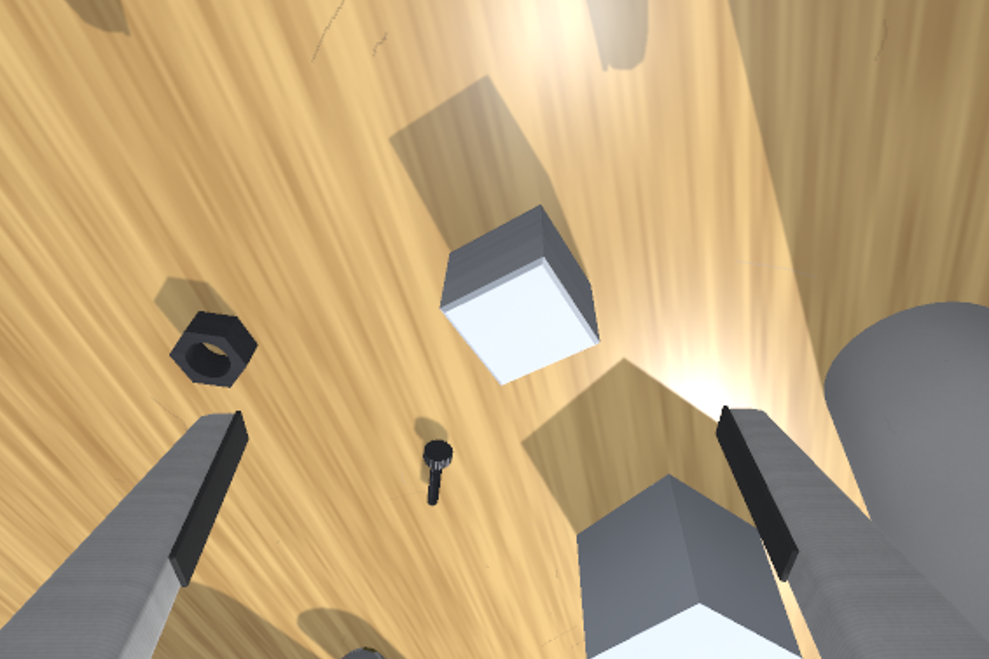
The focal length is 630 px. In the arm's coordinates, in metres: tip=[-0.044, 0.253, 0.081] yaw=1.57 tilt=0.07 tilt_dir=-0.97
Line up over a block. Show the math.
Block: pixel (519, 298)
Where the gripper would land: (487, 343)
Error right in the picture: about 0.007 m
Error up in the picture: about 0.013 m
Picture right, in the arm's axes = (cos(yaw), sin(yaw)) = (cos(1.57), sin(1.57)) = (0.001, 1.000)
Picture up, in the arm's axes = (-sin(yaw), cos(yaw)) = (-1.000, 0.001)
Move = error right * picture right + error up * picture up = 0.007 * (0.001, 1.000) + 0.013 * (-1.000, 0.001) = (-0.013, 0.007) m
New position = tip + move = (-0.044, 0.253) + (-0.013, 0.007) = (-0.057, 0.260) m
Length of the move = sqrt((-0.013)^2 + 0.007^2) = 0.015 m
Lined up before moving (within 0.02 m)? 0.015 < 0.02, so yes
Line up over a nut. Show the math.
Nut: pixel (210, 360)
Where the gripper would land: (487, 343)
Error right in the picture: about -0.084 m
Error up in the picture: about -0.028 m
Picture right, in the arm's axes = (cos(yaw), sin(yaw)) = (cos(1.57), sin(1.57)) = (0.001, 1.000)
Picture up, in the arm's axes = (-sin(yaw), cos(yaw)) = (-1.000, 0.001)
Move = error right * picture right + error up * picture up = -0.084 * (0.001, 1.000) + (-0.028) * (-1.000, 0.001) = (0.028, -0.084) m
New position = tip + move = (-0.044, 0.253) + (0.028, -0.084) = (-0.016, 0.169) m
Length of the move = sqrt(0.028^2 + (-0.084)^2) = 0.089 m
Lined up before moving (within 0.02 m)? 0.089 >= 0.02, so no
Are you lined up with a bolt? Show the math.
Bolt: pixel (437, 460)
Where the gripper would land: (487, 343)
Error right in the picture: about -0.017 m
Error up in the picture: about -0.063 m
Picture right, in the arm's axes = (cos(yaw), sin(yaw)) = (cos(1.57), sin(1.57)) = (0.001, 1.000)
Picture up, in the arm's axes = (-sin(yaw), cos(yaw)) = (-1.000, 0.001)
Move = error right * picture right + error up * picture up = -0.017 * (0.001, 1.000) + (-0.063) * (-1.000, 0.001) = (0.063, -0.017) m
New position = tip + move = (-0.044, 0.253) + (0.063, -0.017) = (0.019, 0.236) m
Length of the move = sqrt(0.063^2 + (-0.017)^2) = 0.065 m
Lined up (within 0.02 m)? 0.065 >= 0.02, so no
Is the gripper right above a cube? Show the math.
Cube: pixel (680, 596)
Where the gripper would land: (487, 343)
Error right in the picture: about 0.056 m
Error up in the picture: about -0.080 m
Picture right, in the arm's axes = (cos(yaw), sin(yaw)) = (cos(1.57), sin(1.57)) = (0.001, 1.000)
Picture up, in the arm's axes = (-sin(yaw), cos(yaw)) = (-1.000, 0.001)
Move = error right * picture right + error up * picture up = 0.056 * (0.001, 1.000) + (-0.080) * (-1.000, 0.001) = (0.080, 0.056) m
New position = tip + move = (-0.044, 0.253) + (0.080, 0.056) = (0.036, 0.309) m
Length of the move = sqrt(0.080^2 + 0.056^2) = 0.098 m
Lined up (within 0.02 m)? 0.098 >= 0.02, so no
